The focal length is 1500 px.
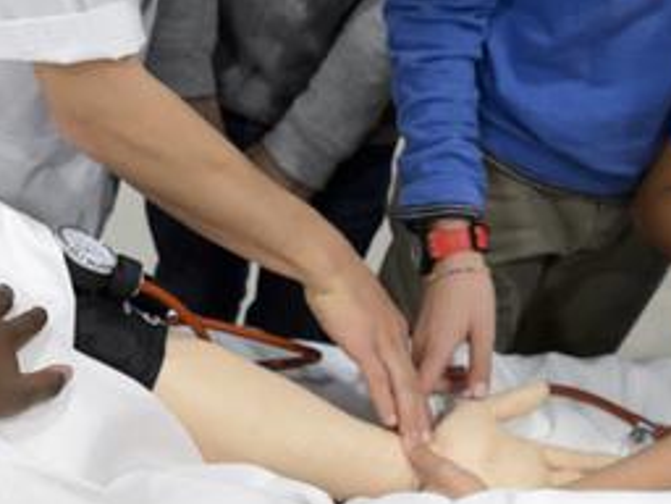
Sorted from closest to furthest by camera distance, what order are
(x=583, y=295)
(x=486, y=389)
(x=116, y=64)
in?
(x=116, y=64) → (x=486, y=389) → (x=583, y=295)

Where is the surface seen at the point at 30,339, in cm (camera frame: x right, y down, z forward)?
(-26, 7, 126)

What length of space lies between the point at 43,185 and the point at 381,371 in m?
0.38

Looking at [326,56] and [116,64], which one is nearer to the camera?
[116,64]

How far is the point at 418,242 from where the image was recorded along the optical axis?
1495 mm

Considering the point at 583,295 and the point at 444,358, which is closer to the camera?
the point at 444,358

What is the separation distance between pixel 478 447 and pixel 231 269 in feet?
1.80

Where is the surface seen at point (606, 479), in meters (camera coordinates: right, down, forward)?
(0.25, 0.21, 1.40)

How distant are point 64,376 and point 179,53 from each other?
1.41 feet

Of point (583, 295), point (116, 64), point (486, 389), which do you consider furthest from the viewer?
point (583, 295)

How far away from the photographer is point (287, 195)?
140 cm

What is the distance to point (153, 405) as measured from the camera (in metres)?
1.30

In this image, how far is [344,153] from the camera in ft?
5.41

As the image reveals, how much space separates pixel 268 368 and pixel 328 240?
185 millimetres

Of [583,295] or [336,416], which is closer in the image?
[336,416]

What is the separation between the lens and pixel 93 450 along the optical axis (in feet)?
4.03

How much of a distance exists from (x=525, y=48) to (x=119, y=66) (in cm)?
40

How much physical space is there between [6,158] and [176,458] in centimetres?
35

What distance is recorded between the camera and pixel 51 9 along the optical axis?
3.96 feet

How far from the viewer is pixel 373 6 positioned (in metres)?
1.54

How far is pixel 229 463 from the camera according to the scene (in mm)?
1361

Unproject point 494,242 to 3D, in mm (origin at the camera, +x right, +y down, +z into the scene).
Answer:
(168, -9, 1596)

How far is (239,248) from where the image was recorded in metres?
1.43
